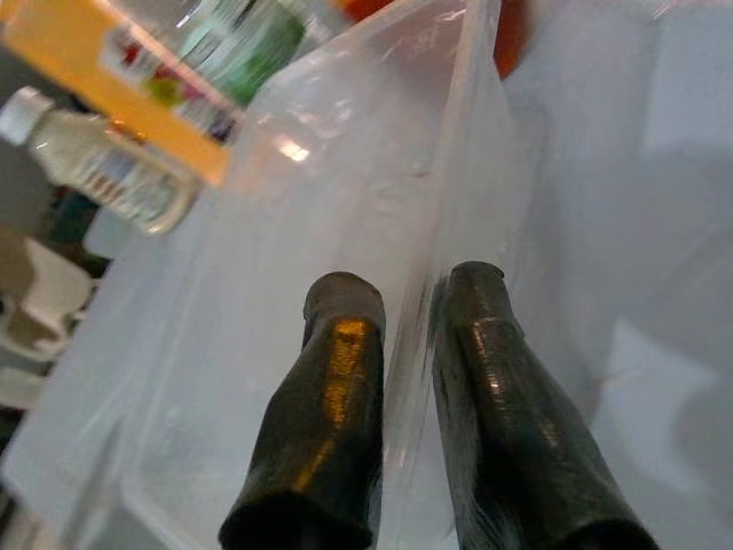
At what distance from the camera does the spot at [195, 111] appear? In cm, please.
Approximately 29.7 cm
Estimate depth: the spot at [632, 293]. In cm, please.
Approximately 11.8 cm
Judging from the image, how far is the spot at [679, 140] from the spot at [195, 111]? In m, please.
Approximately 0.268 m
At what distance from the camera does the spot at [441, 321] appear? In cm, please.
Approximately 8.7 cm
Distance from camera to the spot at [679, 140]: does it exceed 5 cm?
Yes
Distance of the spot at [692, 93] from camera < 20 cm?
Yes
